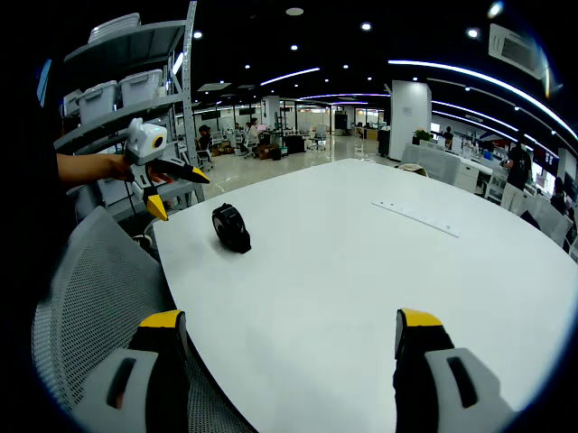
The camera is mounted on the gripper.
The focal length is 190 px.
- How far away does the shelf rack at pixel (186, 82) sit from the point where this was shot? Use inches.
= 28.1
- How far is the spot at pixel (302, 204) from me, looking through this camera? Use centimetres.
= 57.4
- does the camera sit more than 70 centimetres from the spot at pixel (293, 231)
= no
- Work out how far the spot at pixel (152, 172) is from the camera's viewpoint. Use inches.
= 12.0
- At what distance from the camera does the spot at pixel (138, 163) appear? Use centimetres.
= 24.6
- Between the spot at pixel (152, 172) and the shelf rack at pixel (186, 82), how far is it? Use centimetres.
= 83.8
